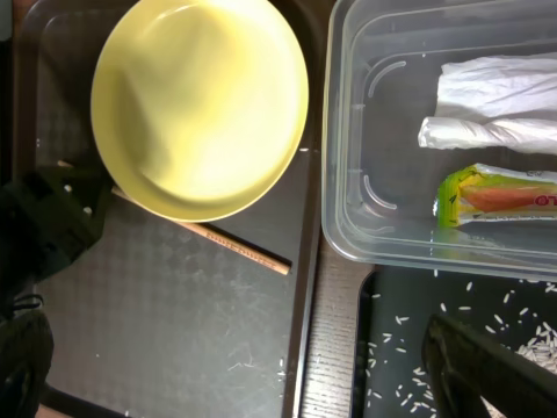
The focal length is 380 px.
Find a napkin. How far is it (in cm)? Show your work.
Position in the image: (526, 105)
Endpoints: (512, 149), (519, 56)
Span in the image = sqrt((519 - 512)^2 + (149 - 56)^2) = 93 px
Actual span ≈ 5.4 cm
Depth = focal length * actual span / span in the image = 380 * 5.4 / 93 = 22.1 cm
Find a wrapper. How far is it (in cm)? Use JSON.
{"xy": [526, 199], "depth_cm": 22.1}
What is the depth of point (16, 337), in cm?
8.5
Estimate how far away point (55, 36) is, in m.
0.352
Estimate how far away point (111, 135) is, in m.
0.326
